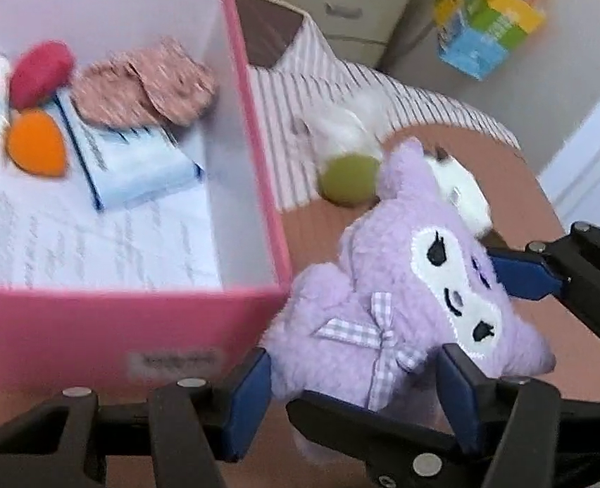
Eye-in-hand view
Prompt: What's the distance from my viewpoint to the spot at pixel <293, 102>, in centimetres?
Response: 49.2 cm

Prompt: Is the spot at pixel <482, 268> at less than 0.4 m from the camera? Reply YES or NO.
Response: YES

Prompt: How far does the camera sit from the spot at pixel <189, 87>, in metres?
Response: 0.361 m

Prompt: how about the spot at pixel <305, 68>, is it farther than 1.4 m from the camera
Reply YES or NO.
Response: NO

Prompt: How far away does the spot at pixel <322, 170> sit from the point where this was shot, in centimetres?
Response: 41.3 cm

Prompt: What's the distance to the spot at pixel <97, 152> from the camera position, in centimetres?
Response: 35.0 cm

